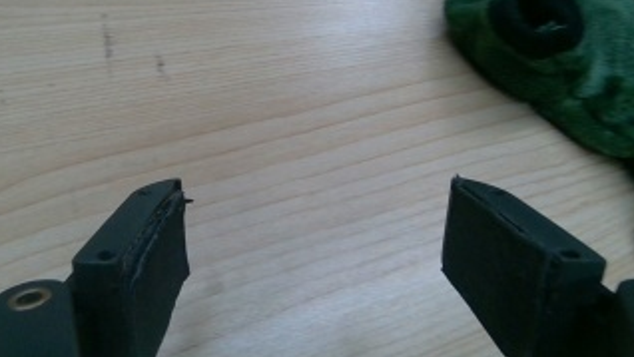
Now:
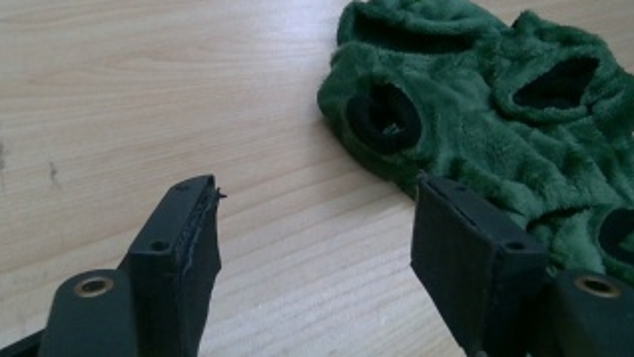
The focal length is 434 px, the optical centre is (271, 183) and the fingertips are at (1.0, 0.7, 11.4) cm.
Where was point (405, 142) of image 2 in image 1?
[564, 43]
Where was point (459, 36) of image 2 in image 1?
out of view
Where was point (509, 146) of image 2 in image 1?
out of view
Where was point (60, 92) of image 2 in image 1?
out of view
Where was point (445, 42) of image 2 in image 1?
out of view
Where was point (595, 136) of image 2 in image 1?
out of view
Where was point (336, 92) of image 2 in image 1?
out of view
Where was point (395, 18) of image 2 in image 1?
out of view
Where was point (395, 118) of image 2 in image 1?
[552, 16]
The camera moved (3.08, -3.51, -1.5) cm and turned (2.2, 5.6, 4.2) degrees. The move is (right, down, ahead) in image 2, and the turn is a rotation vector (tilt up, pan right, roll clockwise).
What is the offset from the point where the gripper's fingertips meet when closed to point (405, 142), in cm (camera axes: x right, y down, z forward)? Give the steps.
In image 1: (564, 43)
Lens distortion: small
Without the rotation = (564, 43) rotated by (-2.2, -5.6, -4.2) degrees = (494, 50)
Shift in y = 50 - 142 = -92 px
Pixels from centre = 50 - 183 = -133 px
Depth = (focal length * move down - pixels from centre * move ahead) / shift = (434 * (-3.51) - (-133) * (-1.5)) / (-92) = (-1523.34 - 199.5) / (-92) = -1722.84 / (-92) = 18.7 cm
Right of the camera = (x - centre x) * depth / focal length = (405 - 271) * 18.7 / 434 = 5.8 cm
Down from the camera = (y - centre y) * depth / focal length = (142 - 183) * 18.7 / 434 = -1.8 cm
Offset = (right, down, depth) - fingertips = (5.8, -1.8, 18.7) - (1.0, 0.7, 11.4) = (4.8, -2.5, 7.3) cm
Would closing now pinch that exact spot? no
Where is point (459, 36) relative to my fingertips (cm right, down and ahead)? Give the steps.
In image 1: out of view, so can't triangulate
Depth ≈ 26.8 cm
Right of the camera = (x - centre x) * depth / focal length = (459 - 271) * 26.8 / 434 = 11.6 cm
Down from the camera = (y - centre y) * depth / focal length = (36 - 183) * 26.8 / 434 = -9.1 cm
Offset = (right, down, depth) - fingertips = (11.6, -9.1, 26.8) - (1.0, 0.7, 11.4) = (10.6, -9.8, 15.4) cm
Would closing now pinch that exact spot? no
